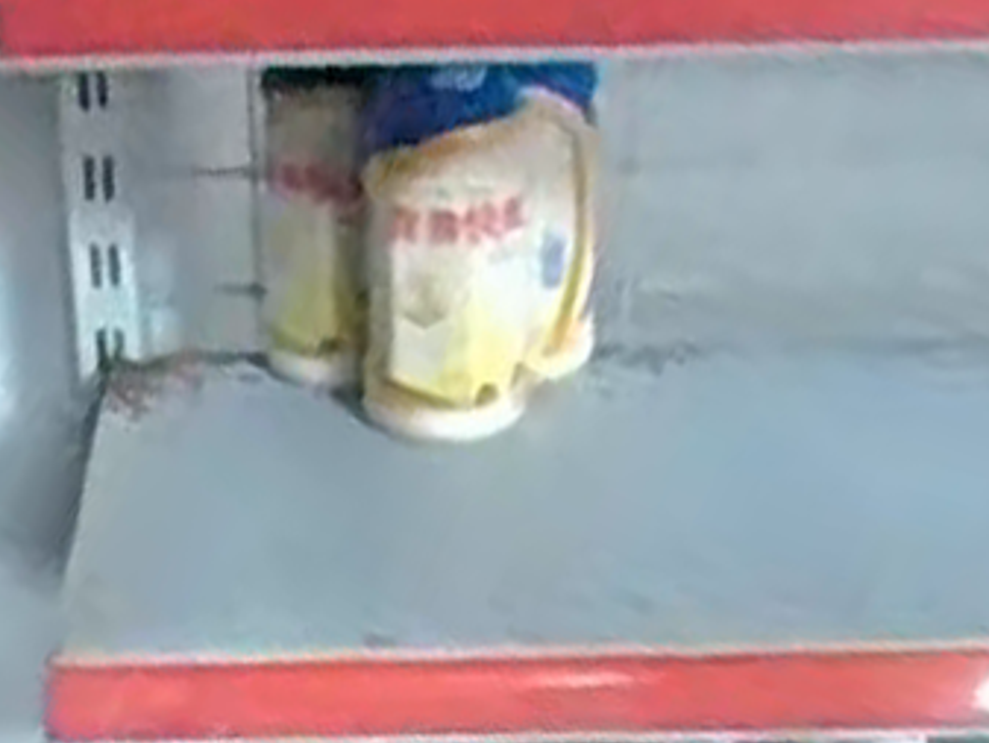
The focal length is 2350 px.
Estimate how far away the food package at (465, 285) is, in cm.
98.3
